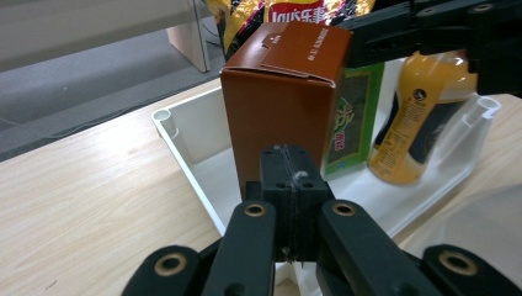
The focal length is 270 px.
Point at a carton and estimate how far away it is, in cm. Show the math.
Position in the image: (281, 93)
Edge pixels: (224, 98), (332, 120)
Span in the image = √((332 − 224)² + (120 − 98)²) = 110 px
True span ≈ 5.1 cm
Depth = focal length × true span / span in the image = 270 × 5.1 / 110 = 12.5 cm
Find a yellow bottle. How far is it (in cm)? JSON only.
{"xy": [416, 121], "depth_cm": 23.3}
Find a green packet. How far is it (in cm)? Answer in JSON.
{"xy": [351, 107], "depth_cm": 25.4}
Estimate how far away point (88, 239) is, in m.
0.262
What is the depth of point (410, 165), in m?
0.269
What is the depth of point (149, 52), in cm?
198.1
